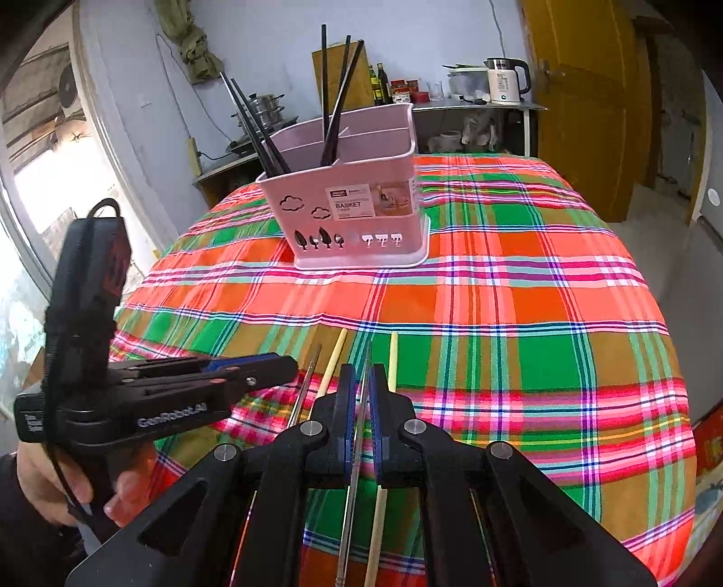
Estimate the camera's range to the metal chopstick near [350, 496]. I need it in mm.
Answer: 131 mm.
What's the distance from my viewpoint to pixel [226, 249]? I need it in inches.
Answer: 15 in.
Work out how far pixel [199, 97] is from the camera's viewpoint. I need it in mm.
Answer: 1123 mm.
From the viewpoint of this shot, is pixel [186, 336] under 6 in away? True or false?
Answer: False.
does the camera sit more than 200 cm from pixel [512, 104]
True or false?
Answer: False.
